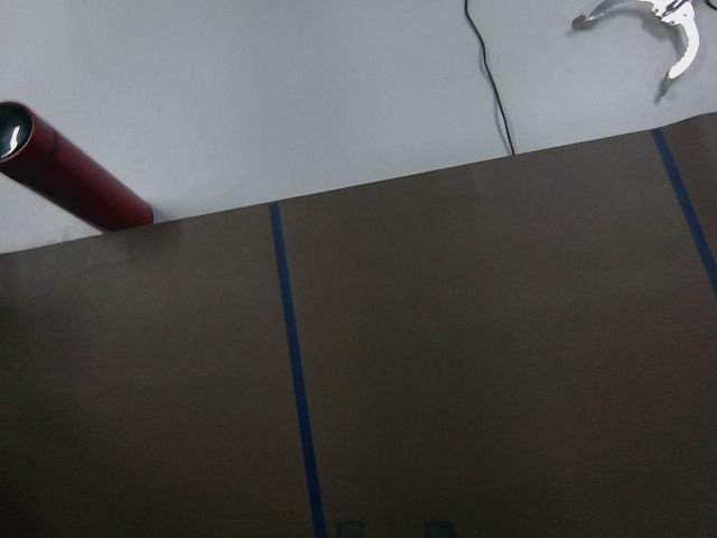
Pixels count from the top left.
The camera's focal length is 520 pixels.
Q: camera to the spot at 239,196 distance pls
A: 0.614 metres.
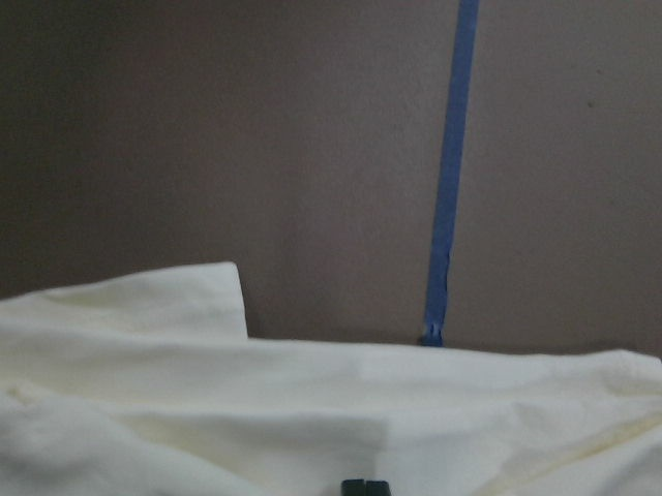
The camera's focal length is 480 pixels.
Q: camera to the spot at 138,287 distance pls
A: 0.166 metres.
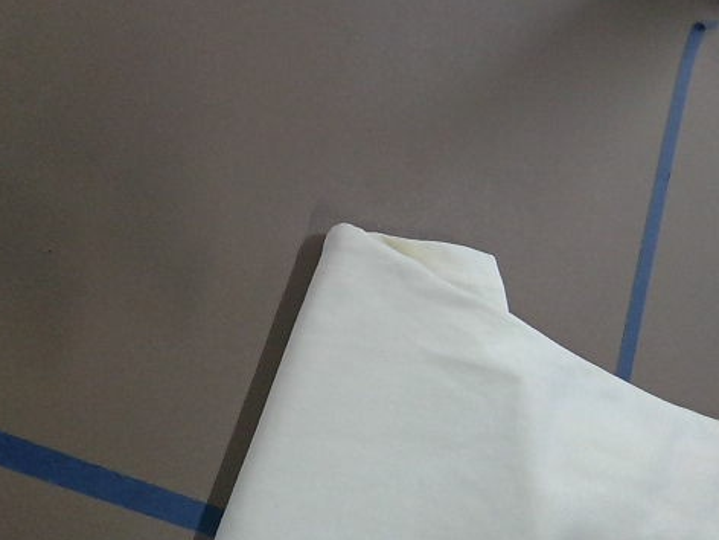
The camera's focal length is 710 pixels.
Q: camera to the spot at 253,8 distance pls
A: 0.291 metres.
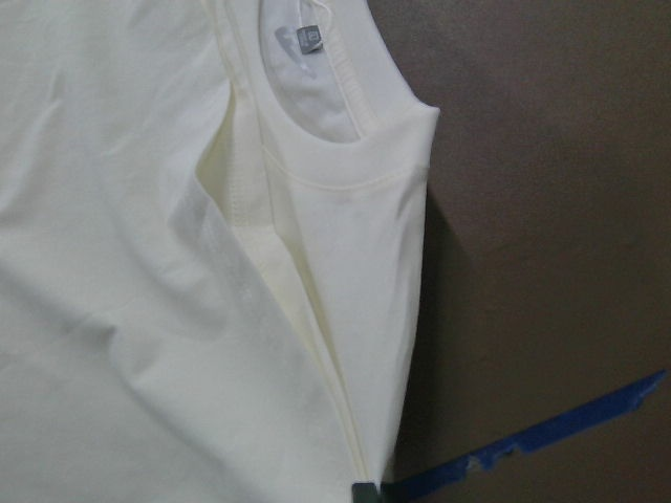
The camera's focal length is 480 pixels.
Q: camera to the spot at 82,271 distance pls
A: 0.280 metres.
